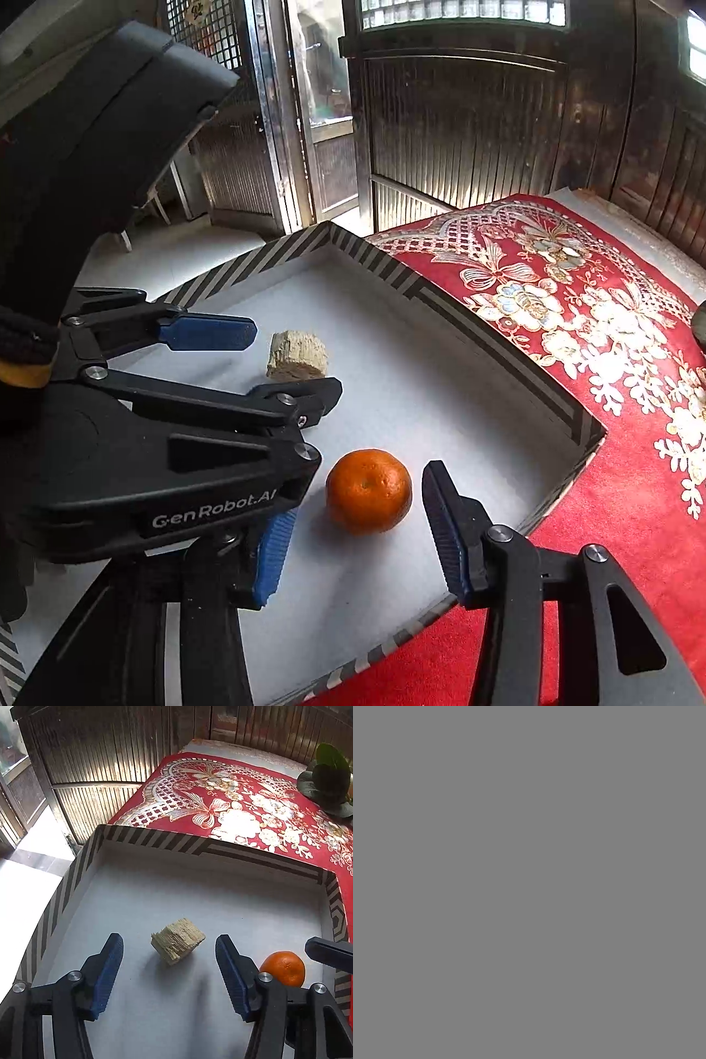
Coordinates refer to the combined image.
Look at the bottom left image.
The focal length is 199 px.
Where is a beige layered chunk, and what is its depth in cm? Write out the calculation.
Position in the image: (178, 940)
Endpoints: (158, 953), (194, 925)
Span in pixels = √((194 - 158)² + (953 - 925)²) = 46 px
Real span ≈ 2.8 cm
Distance = focal length × real span / span in pixels = 199 × 2.8 / 46 = 12.1 cm
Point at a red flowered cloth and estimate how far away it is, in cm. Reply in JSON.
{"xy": [267, 816], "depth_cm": 22.3}
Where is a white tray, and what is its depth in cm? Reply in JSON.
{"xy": [235, 906], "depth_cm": 15.6}
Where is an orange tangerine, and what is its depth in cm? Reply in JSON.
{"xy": [283, 969], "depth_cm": 10.2}
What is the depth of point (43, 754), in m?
0.60
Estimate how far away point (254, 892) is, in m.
0.16
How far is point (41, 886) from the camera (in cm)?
112.7
